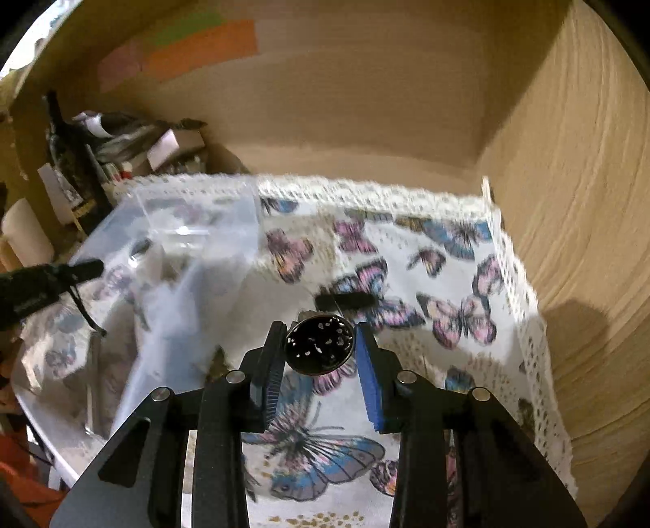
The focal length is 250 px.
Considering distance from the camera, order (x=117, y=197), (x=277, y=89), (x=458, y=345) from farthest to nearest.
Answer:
(x=117, y=197), (x=277, y=89), (x=458, y=345)

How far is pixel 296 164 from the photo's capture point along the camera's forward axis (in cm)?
36.5

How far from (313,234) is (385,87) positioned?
22.0 centimetres

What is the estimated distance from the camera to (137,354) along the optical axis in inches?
6.55

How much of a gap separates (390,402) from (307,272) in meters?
0.168

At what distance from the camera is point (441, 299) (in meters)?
0.199

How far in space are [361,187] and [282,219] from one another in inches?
4.00

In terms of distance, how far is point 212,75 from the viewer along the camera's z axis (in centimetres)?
27.0

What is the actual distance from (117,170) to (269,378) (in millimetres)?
428

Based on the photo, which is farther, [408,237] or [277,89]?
[277,89]

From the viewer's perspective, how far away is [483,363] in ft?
0.503

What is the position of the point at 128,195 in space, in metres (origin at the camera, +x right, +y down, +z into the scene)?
(-0.214, -0.083, 0.215)

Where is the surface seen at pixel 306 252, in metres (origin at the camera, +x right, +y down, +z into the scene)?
(-0.012, -0.017, 0.246)

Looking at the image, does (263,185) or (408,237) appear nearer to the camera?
(408,237)

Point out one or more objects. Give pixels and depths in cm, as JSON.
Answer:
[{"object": "butterfly cloth", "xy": [447, 260], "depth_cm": 23.0}, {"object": "small dark bell", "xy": [319, 345], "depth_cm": 11.5}]

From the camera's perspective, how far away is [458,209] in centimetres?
26.1

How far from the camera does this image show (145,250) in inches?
7.87

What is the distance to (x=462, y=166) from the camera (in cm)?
29.8
